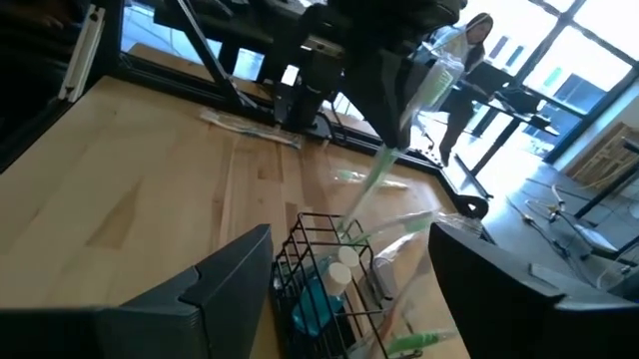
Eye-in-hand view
[request] Give me the direct distance from the point at 396,22 to the point at 355,53. [millimeters] No need to be exact. Return JSON.
[reply] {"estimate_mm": 46}
[request] What depth does the camera see the point at 396,22 at (millimeters)? No need to be exact. Return JSON.
[reply] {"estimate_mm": 283}
[request] How much distance separates the camera from the point at 355,53 (millimeters)? No need to be exact. Return JSON.
[reply] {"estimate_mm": 280}
[request] I'd like to know which is nearer the camera: the point at 182,59 or the point at 303,280. Return JSON.
[reply] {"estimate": "point at 303,280"}
